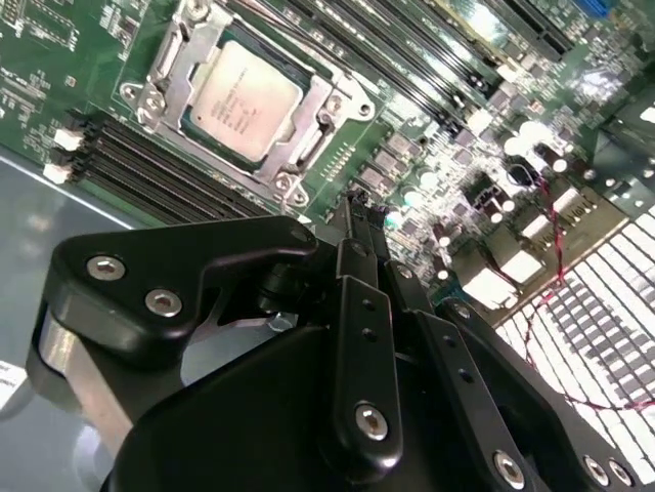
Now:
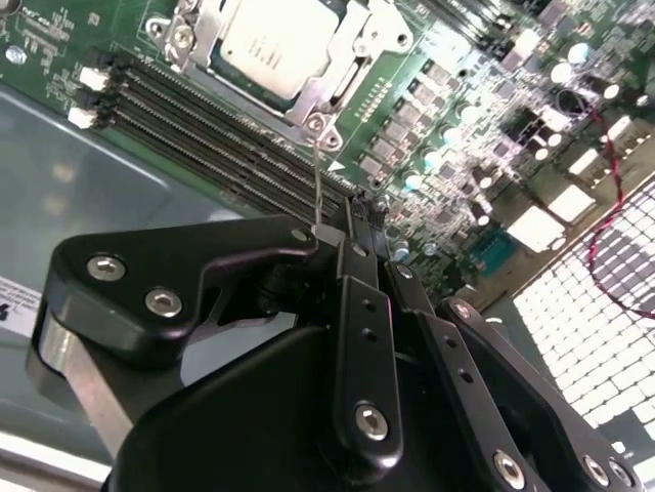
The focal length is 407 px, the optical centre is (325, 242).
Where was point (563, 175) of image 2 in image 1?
[517, 237]
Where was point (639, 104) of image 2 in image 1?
[586, 177]
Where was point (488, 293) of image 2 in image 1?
hidden
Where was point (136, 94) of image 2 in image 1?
[110, 151]
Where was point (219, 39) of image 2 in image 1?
[189, 105]
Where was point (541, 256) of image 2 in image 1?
[495, 313]
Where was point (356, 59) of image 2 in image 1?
[320, 127]
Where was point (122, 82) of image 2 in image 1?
[96, 140]
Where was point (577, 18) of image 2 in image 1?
[529, 97]
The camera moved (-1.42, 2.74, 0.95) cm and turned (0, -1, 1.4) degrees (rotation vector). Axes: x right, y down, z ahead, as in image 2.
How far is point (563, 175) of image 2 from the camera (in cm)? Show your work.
Same point in image 1: (517, 237)
Lens distortion: small
With the camera's turn undone = (517, 237) rotated by (0, 1, -1.4) degrees = (526, 232)
Parallax in y = 232 − 175 = 57 px
Pixels from centre = 232 − 242 = -10 px
Depth = (focal length × move down − pixels from centre × move ahead) / parallax = (407 × 2.74 − (-10) × 0.95) / 57 = (1115.18 − (-9.5)) / 57 = 1124.68 / 57 = 19.7 cm
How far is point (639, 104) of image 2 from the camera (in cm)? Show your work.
Same point in image 1: (586, 177)
Lens distortion: small
With the camera's turn undone = (586, 177) rotated by (0, 1, -1.4) degrees = (594, 170)
Parallax in y = 170 − 104 = 66 px
Pixels from centre = 170 − 242 = -72 px
Depth = (focal length × move down − pixels from centre × move ahead) / parallax = (407 × 2.74 − (-72) × 0.95) / 66 = (1115.18 − (-68.4)) / 66 = 1183.58 / 66 = 17.9 cm
